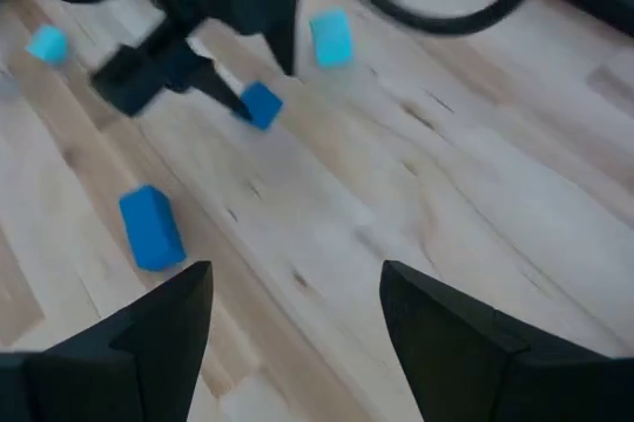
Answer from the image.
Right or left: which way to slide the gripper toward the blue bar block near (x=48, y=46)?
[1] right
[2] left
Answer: [2] left
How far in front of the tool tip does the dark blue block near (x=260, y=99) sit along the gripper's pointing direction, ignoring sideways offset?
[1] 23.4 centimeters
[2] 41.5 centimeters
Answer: [1] 23.4 centimeters
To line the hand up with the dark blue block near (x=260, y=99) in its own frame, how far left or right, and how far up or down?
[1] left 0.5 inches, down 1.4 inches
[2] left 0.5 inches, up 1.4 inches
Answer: [2] left 0.5 inches, up 1.4 inches
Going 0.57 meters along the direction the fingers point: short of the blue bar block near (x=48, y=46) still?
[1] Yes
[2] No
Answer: [2] No
